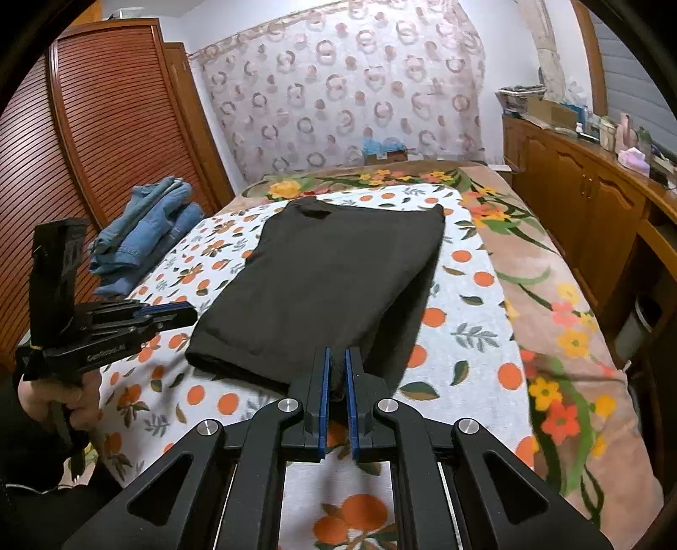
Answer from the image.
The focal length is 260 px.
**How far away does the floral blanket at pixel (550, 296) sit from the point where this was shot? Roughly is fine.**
It's 48 centimeters away.

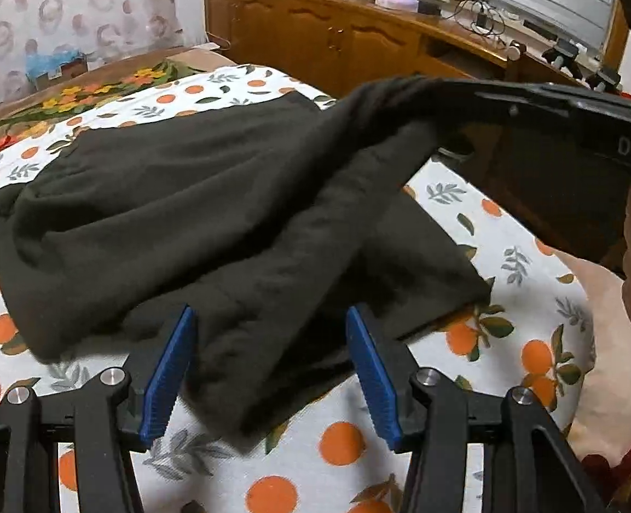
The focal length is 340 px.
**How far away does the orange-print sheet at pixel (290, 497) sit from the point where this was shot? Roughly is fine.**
It's 11 centimeters away.

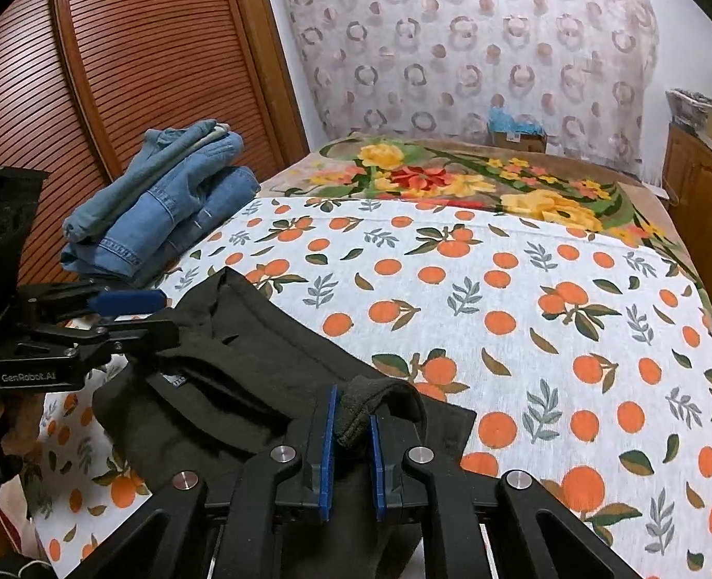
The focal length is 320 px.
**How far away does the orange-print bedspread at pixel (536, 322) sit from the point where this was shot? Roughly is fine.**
It's 20 centimeters away.

